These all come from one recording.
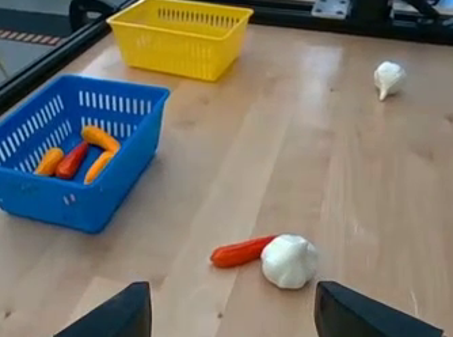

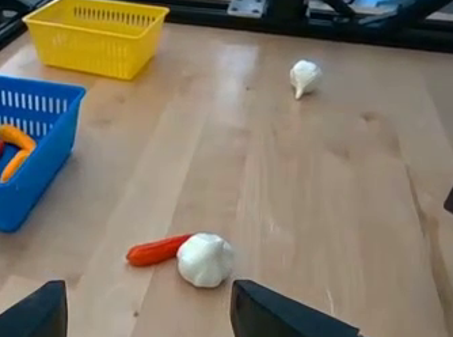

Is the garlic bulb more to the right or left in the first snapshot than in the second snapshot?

right

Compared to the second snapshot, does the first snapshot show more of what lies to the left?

yes

